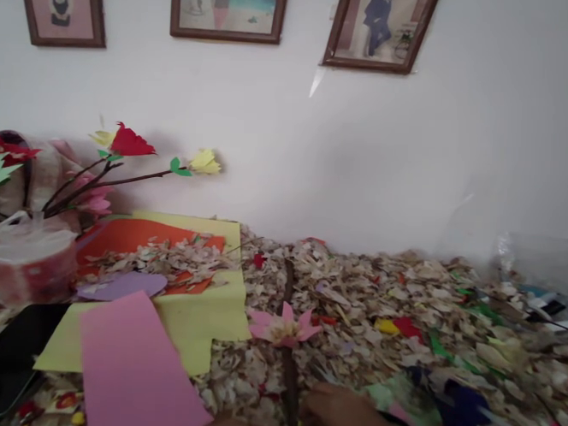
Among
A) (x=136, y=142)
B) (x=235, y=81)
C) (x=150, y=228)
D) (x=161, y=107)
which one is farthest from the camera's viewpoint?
(x=150, y=228)

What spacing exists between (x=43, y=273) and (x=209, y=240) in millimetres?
286

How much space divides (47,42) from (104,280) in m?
0.594

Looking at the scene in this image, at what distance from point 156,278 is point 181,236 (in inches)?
5.89

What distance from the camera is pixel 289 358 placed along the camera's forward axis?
397mm

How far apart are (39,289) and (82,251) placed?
15.6cm

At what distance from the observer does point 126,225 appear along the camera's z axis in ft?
1.922

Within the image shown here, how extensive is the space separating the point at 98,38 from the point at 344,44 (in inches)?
17.80

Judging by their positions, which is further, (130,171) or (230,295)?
(130,171)

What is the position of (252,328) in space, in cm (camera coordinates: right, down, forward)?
(-4.9, 21.3, 42.2)

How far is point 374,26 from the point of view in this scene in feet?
1.330

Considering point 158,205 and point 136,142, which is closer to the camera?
point 136,142

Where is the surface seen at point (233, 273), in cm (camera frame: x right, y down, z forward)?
(-9.8, 14.6, 52.9)

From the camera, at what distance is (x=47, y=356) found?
32.1cm

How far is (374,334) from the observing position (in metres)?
0.477

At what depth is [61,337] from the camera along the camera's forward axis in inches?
13.48

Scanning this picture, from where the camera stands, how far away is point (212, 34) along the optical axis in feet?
1.368

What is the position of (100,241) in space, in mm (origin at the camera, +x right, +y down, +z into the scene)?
(-382, 78, 544)

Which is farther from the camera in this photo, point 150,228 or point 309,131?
point 150,228

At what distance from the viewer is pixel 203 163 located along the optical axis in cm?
49.9

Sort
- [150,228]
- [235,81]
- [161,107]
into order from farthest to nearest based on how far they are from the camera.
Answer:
1. [150,228]
2. [161,107]
3. [235,81]

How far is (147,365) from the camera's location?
13.67 inches

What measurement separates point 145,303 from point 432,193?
1.898ft
